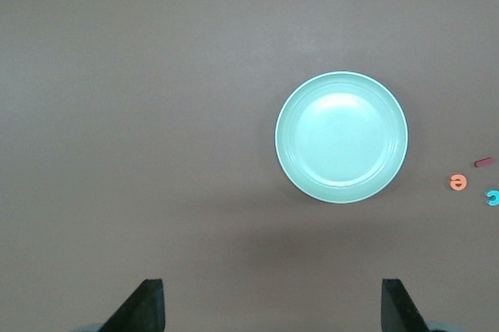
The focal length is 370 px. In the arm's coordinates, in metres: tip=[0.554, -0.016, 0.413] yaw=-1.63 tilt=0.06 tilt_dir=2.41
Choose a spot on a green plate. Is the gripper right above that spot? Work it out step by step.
Green plate: at (342, 134)
Going straight down, the gripper lands at: (300, 153)
Gap right in the image ≈ 0.066 m
Gap up in the image ≈ 0.027 m
Image right, in the arm's axes = (cos(yaw), sin(yaw)) = (cos(-1.63), sin(-1.63)) = (-0.059, -0.998)
Image up, in the arm's axes = (-sin(yaw), cos(yaw)) = (0.998, -0.059)
Move = gap right × image right + gap up × image up = 0.066 × (-0.059, -0.998) + 0.027 × (0.998, -0.059) = (0.023, -0.067) m
New position = tip + move = (0.554, -0.016) + (0.023, -0.067) = (0.577, -0.083) m
Length of the move = √(0.023² + (-0.067)²) = 0.071 m
Lined up (within 0.02 m)? 0.071 ≥ 0.02, so no
